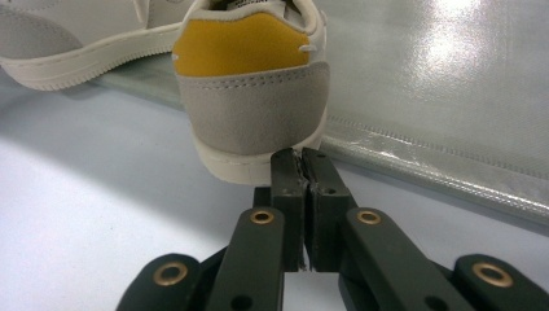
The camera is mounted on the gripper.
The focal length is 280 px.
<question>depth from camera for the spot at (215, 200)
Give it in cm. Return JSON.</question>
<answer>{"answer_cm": 14.1}</answer>
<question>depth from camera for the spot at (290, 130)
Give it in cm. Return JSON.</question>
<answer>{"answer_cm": 9.8}</answer>
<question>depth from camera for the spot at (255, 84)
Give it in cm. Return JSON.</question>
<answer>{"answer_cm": 8.5}</answer>
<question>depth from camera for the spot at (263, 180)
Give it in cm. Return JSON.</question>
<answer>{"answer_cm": 11.2}</answer>
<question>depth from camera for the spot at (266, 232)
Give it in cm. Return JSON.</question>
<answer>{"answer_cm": 6.6}</answer>
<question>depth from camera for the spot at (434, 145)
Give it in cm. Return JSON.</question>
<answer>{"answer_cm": 14.5}</answer>
